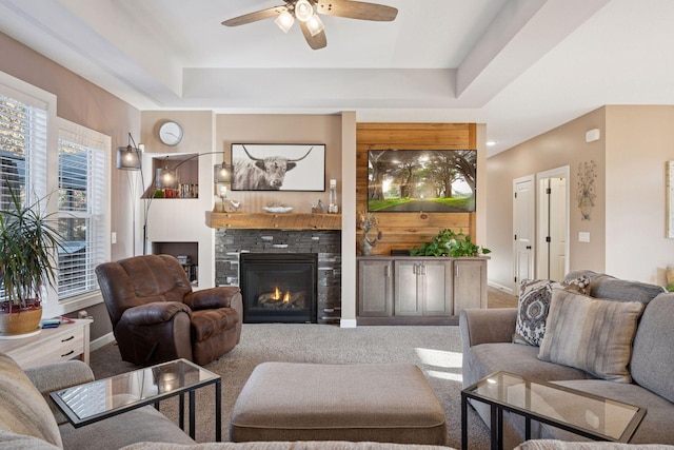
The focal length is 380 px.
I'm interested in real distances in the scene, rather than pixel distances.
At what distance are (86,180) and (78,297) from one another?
1.15m

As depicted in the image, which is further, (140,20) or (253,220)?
(253,220)

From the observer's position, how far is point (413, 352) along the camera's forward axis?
145 inches

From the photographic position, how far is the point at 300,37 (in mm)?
3275

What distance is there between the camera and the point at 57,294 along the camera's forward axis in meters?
3.34

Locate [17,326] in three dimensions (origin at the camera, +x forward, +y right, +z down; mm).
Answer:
(2424, -2016, 638)

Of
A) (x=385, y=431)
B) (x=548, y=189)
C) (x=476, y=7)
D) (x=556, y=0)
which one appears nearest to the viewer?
(x=385, y=431)

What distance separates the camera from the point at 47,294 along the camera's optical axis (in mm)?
3207

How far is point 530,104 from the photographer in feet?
14.7

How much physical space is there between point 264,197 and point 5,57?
2.70 meters

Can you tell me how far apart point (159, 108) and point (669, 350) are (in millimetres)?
4986

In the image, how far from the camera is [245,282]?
4.74 metres

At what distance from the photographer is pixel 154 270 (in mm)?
3660

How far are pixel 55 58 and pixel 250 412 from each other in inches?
132

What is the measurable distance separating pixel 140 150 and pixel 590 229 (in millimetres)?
5365

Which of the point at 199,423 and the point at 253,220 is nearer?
the point at 199,423

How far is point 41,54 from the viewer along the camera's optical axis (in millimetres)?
3127

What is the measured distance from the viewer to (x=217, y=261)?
15.6 ft

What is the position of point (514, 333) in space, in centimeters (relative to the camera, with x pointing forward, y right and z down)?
(255, 118, 72)

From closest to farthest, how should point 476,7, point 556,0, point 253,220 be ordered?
point 556,0, point 476,7, point 253,220

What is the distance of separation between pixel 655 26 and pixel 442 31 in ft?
4.97

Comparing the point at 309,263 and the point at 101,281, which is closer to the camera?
the point at 101,281

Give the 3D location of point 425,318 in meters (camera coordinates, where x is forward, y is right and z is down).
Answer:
(4.62, 1.07, 1.13)
